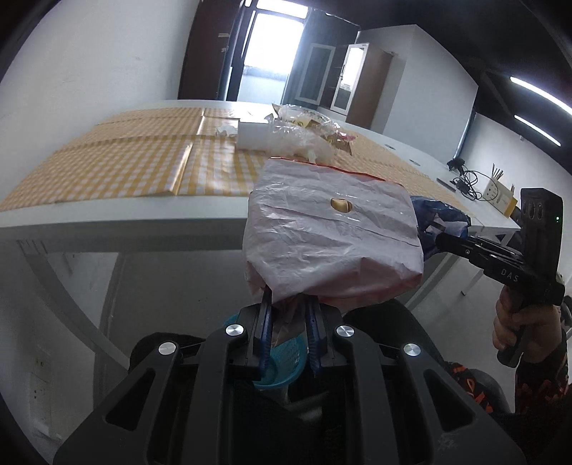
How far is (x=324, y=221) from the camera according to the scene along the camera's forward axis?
124 millimetres

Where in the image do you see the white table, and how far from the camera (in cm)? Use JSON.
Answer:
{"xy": [107, 222], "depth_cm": 17.0}

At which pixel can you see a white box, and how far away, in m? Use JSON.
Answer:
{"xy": [252, 133], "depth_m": 0.374}

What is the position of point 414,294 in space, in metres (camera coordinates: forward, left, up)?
(0.691, -0.459, -0.209)

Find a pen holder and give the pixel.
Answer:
[497, 189]

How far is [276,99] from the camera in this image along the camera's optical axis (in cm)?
331.6

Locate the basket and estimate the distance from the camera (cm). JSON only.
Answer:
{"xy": [286, 361], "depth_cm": 71.3}

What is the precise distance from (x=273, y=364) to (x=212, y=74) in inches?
105.14

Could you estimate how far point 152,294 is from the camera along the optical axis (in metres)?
0.84

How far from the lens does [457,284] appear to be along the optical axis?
1.50m

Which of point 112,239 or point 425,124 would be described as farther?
point 425,124

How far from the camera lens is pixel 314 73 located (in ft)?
9.12

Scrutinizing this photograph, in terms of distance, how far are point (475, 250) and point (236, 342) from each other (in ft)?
0.80

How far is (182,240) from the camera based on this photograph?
0.22 meters

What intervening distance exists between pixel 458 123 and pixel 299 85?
2.74 metres

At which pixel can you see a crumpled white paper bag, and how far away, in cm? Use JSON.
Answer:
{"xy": [332, 236], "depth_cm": 11.6}

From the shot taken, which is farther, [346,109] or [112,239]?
[346,109]

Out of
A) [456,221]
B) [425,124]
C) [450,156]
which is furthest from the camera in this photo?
[450,156]

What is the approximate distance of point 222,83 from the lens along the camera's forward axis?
263.0cm

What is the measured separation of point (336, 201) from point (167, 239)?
0.18 m

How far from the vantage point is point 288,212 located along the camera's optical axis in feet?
0.41

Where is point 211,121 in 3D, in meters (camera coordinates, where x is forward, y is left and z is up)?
(0.569, 0.232, 0.351)
